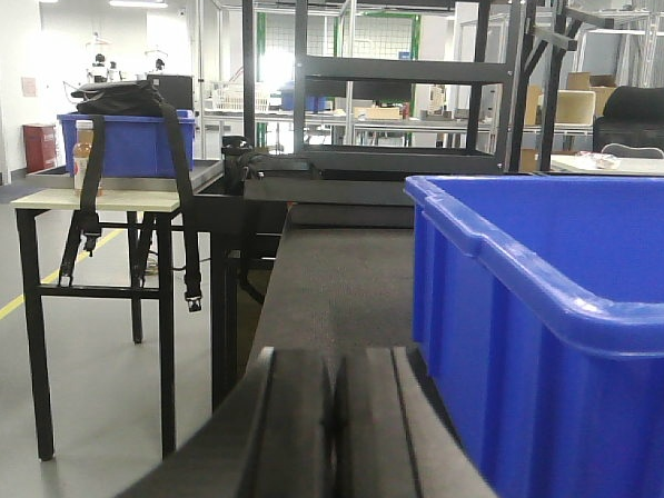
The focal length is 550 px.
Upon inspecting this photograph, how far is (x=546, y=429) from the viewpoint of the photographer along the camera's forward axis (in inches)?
9.94

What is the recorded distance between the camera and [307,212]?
111.9 cm

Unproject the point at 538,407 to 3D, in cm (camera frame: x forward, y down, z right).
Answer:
(25.3, 7.1, 9.2)

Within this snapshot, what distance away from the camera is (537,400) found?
25.3cm

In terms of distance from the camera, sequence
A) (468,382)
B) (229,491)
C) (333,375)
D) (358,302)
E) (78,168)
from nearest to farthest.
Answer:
(229,491) → (468,382) → (333,375) → (358,302) → (78,168)

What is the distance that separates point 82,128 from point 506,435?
1458 millimetres

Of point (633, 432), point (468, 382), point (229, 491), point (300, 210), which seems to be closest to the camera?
point (229, 491)

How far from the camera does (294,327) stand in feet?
1.890

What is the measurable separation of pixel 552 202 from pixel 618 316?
351 millimetres

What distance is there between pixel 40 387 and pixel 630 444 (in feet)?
5.781

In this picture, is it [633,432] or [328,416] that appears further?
[633,432]

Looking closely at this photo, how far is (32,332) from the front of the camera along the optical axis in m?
1.583

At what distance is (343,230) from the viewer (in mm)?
1053

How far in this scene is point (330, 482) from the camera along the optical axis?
0.254ft

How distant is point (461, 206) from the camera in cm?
40.5

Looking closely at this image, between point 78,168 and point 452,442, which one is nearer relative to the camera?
point 452,442

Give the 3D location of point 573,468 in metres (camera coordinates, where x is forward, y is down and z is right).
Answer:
(0.226, 0.087, 0.095)

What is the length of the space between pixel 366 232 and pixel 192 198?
692 millimetres

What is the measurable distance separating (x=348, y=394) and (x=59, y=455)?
77.74 inches

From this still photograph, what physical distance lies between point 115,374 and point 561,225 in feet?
6.686

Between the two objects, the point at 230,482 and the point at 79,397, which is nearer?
the point at 230,482

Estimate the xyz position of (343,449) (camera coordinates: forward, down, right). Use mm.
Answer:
(82, 29, 2)

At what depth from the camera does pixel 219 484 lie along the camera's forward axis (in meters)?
0.069
